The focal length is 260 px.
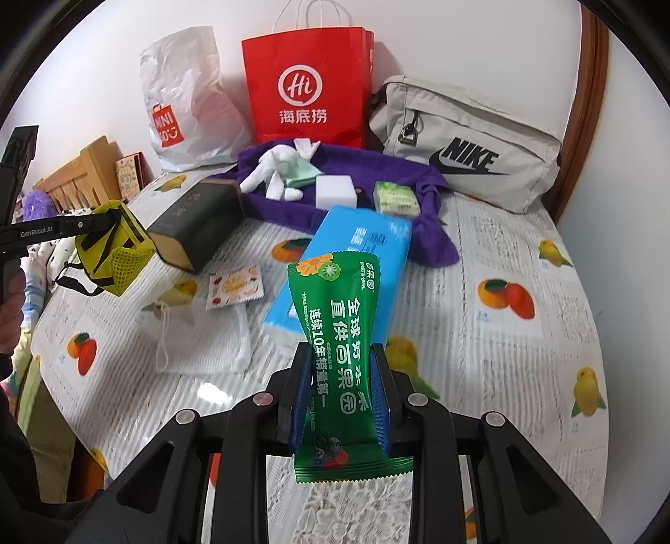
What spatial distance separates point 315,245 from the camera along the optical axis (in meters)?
0.229

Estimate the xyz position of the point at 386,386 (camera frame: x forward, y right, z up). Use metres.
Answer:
(0.087, 0.017, -0.037)

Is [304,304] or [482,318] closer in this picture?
[304,304]

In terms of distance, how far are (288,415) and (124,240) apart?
0.224 metres

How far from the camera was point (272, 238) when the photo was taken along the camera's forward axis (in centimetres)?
32.0

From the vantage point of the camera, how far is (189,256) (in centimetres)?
25.9

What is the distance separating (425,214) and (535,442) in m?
0.280

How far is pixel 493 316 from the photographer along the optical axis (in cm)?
24.4

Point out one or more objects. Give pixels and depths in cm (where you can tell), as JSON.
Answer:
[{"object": "fruit-patterned tablecloth", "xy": [503, 356], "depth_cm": 21.5}, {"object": "white mesh bag", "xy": [205, 339]}, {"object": "white sponge block", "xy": [335, 191], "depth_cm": 31.3}, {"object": "fruit-print sachet", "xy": [235, 287], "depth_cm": 26.0}, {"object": "green snack packet", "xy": [339, 360], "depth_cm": 11.6}, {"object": "green tissue pack", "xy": [396, 199], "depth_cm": 32.2}]

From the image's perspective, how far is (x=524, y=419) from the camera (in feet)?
0.556

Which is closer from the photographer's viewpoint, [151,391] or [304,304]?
[304,304]

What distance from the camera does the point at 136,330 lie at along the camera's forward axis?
22.7 centimetres

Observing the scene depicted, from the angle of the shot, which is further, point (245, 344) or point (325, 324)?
point (245, 344)

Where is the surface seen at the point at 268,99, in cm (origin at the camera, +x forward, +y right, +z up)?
(39.1, -14.1, 36.1)

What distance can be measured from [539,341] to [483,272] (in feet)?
0.367

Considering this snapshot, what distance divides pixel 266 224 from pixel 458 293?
261 mm

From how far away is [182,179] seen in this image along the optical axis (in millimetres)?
453

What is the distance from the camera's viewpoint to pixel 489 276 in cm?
28.0
